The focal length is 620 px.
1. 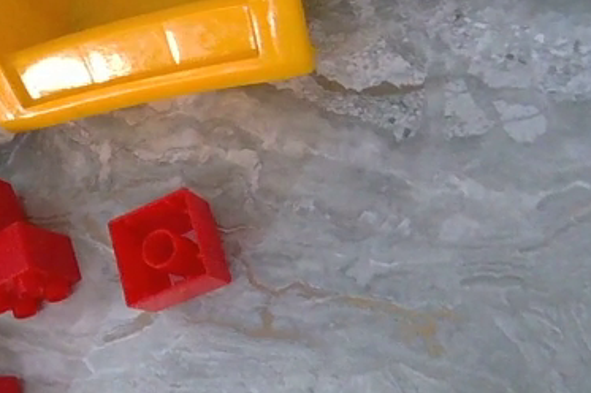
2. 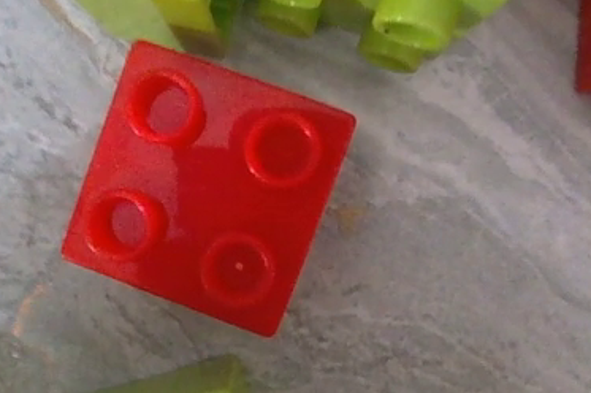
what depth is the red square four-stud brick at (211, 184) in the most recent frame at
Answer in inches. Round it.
Around 3 inches.
